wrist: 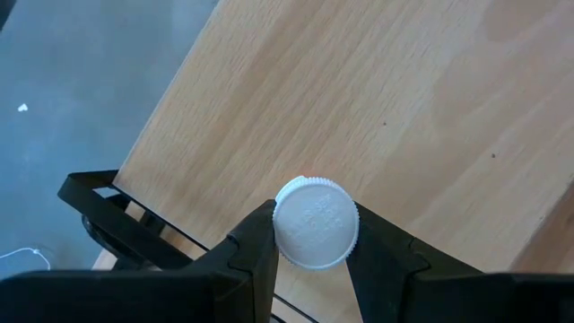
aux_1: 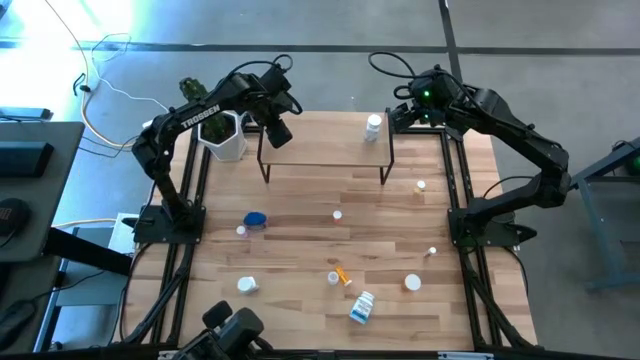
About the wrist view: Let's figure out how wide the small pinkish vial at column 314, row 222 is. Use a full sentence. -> A grasp on the small pinkish vial at column 314, row 222 requires a jaw opening of about 2.6 cm.
